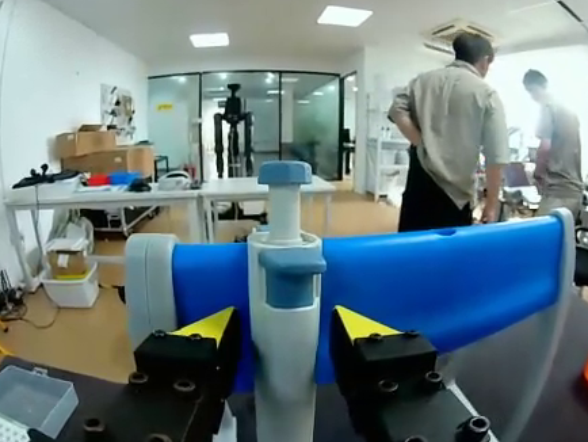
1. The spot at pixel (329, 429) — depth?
0.27 metres
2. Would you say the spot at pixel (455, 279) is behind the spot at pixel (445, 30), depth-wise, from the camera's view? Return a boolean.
False
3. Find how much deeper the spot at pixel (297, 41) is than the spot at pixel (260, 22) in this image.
0.87 metres
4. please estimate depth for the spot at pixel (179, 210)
3.73 metres
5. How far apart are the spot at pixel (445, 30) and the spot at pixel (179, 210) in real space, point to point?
4.43 metres
